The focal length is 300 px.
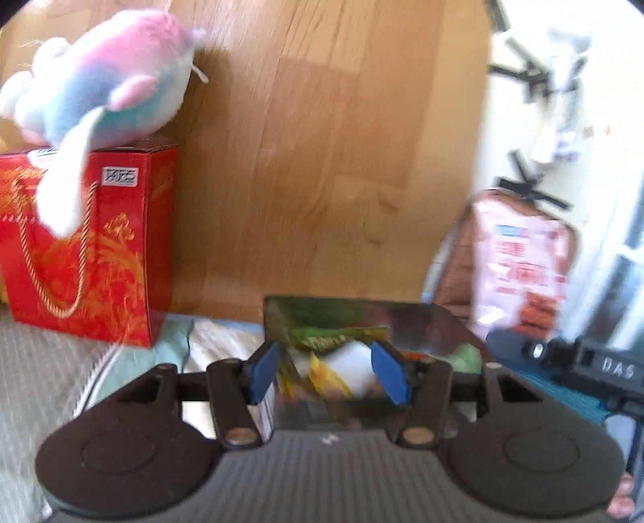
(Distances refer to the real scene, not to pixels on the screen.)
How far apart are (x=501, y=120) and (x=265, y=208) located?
35.8 cm

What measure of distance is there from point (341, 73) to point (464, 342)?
313 mm

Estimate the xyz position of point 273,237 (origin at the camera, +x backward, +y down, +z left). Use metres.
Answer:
(-0.358, -0.048, 0.068)

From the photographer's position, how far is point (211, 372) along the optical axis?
0.304 ft

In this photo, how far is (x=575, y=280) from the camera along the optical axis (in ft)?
1.690

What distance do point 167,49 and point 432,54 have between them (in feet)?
0.956

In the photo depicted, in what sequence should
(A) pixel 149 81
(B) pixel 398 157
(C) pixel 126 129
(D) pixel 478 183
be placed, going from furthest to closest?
(D) pixel 478 183 → (B) pixel 398 157 → (C) pixel 126 129 → (A) pixel 149 81

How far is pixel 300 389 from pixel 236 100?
0.287 m

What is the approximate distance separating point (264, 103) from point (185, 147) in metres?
0.099

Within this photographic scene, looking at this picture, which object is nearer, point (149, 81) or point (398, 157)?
point (149, 81)

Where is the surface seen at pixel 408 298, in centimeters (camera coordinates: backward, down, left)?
(-45.6, 3.3, -12.2)

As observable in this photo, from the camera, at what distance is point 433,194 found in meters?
0.355

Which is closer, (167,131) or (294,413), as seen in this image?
(294,413)

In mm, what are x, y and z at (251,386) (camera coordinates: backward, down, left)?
(-99, 39, 28)

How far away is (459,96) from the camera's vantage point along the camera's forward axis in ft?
0.986

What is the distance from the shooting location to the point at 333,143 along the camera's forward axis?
309 mm

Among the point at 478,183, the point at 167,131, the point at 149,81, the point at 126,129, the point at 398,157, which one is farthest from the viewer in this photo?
the point at 478,183

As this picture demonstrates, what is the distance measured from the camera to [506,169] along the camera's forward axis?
0.381 metres

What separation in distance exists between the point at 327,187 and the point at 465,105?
0.690 feet

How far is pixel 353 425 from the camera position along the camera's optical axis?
0.615ft

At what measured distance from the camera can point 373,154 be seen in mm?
320

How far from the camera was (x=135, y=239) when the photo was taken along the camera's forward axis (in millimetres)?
219
